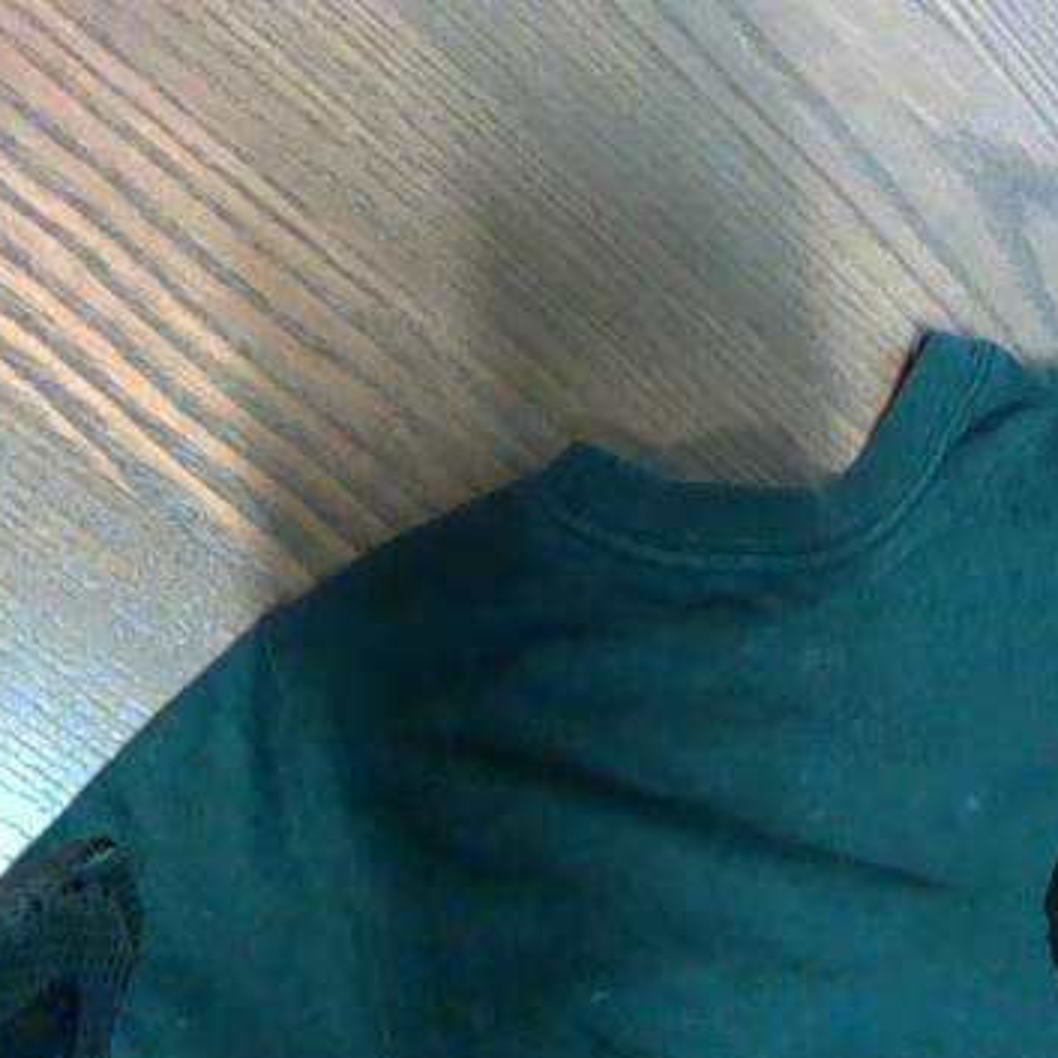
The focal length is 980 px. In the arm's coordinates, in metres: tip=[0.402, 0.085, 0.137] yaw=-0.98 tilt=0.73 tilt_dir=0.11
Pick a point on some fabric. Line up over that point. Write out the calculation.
Fabric: at (606, 804)
Spot straight below the gripper: (357, 782)
Gap right in the picture ≈ 0.063 m
Gap up in the picture ≈ -0.007 m
Picture right, in the arm's axes = (cos(yaw), sin(yaw)) = (cos(-0.98), sin(-0.98)) = (0.557, -0.830)
Picture up, in the arm's axes = (-sin(yaw), cos(yaw)) = (0.830, 0.557)
Move = gap right × picture right + gap up × picture up = 0.063 × (0.557, -0.830) + (-0.007) × (0.830, 0.557) = (0.029, -0.056) m
Goal = tip + move = (0.402, 0.085) + (0.029, -0.056) = (0.431, 0.029) m
Length of the move = √(0.029² + (-0.056)²) = 0.063 m
Lined up to begin with (within 0.02 m)? 0.063 ≥ 0.02, so no
